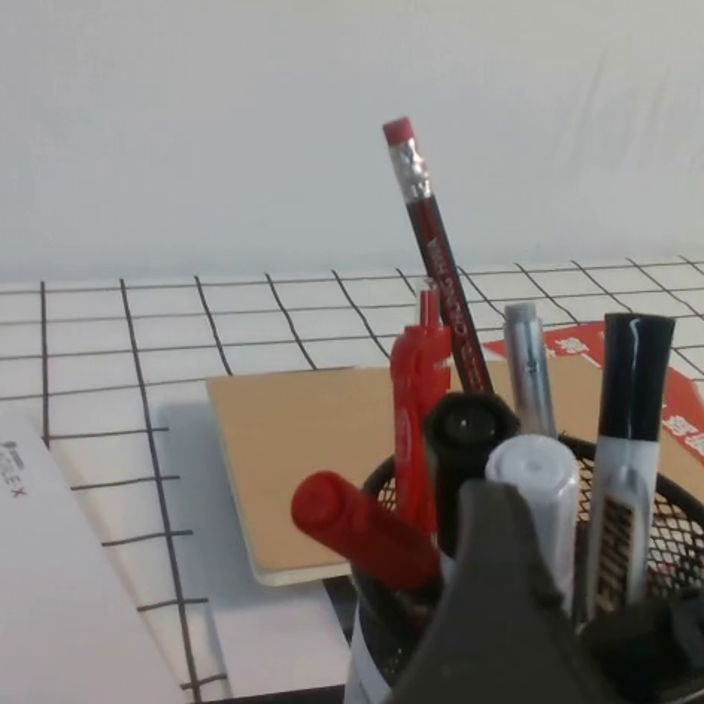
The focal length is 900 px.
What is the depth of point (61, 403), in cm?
45.1
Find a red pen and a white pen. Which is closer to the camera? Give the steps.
Red pen: pixel (331, 510), depth ≈ 14.7 cm
White pen: pixel (637, 337), depth ≈ 18.5 cm
Comparison: 14.7 < 18.5
Closer to the camera: red pen
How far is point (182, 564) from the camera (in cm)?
35.9
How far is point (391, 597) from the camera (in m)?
0.16
